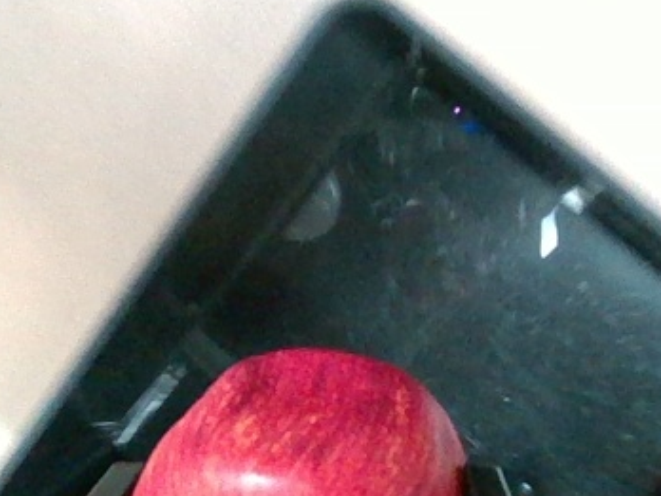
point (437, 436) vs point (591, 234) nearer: point (437, 436)
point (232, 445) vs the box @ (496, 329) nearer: point (232, 445)
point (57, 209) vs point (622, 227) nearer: point (622, 227)
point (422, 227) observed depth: 11.4 inches
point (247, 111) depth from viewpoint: 11.8 inches
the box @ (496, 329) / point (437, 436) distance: 5.8 inches
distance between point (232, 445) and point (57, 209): 9.0 inches
